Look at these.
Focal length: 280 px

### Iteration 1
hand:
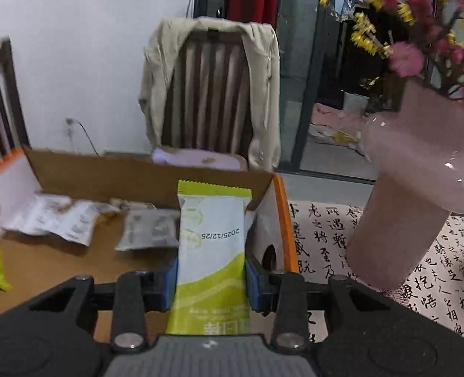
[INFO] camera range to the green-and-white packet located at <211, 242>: 13.3cm
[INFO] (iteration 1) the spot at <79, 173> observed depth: 28.3cm

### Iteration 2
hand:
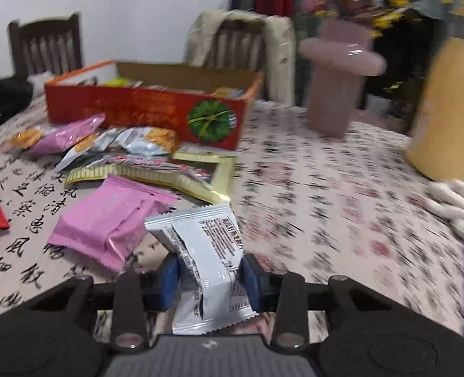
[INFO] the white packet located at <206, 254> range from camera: 12.9cm
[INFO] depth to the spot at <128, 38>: 142.4cm
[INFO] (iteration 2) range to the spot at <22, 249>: 16.8cm
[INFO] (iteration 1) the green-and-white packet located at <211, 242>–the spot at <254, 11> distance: 102.4cm
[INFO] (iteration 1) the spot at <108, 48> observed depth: 126.8cm
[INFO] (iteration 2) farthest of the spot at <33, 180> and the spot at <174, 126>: The spot at <174, 126>
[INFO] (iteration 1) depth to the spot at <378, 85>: 291.1cm
